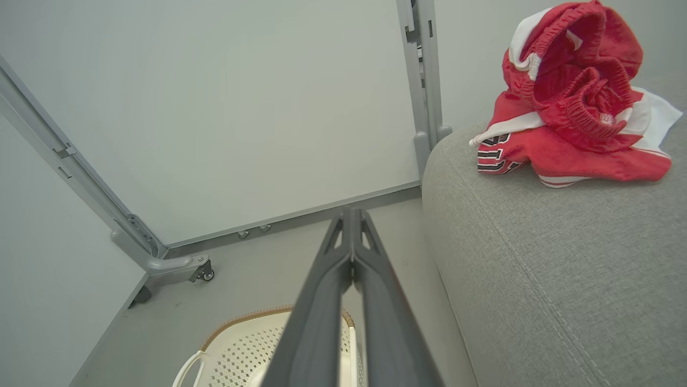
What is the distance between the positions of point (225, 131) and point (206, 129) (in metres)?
0.05

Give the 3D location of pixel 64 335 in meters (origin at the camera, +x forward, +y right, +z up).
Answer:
(0.567, -0.644, -0.327)

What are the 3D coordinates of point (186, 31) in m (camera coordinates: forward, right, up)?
(0.585, -0.358, 0.371)

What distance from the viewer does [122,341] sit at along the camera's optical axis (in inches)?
29.03

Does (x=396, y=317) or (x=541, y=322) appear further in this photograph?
(x=541, y=322)

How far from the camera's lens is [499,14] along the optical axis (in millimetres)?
586

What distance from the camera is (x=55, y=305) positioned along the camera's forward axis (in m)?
0.56

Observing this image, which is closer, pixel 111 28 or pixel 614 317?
pixel 614 317

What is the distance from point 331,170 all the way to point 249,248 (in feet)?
1.34

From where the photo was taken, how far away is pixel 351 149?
75.9cm

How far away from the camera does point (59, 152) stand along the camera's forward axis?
2.174 feet

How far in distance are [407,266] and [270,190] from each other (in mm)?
464

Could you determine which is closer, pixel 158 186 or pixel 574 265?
pixel 574 265

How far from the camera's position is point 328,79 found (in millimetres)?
656

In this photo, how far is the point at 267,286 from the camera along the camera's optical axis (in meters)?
0.75

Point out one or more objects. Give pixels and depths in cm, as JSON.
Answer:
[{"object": "clothing", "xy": [574, 102], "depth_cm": 23.1}]

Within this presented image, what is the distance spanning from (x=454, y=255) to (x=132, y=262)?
0.91 m

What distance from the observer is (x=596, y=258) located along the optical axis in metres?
0.21
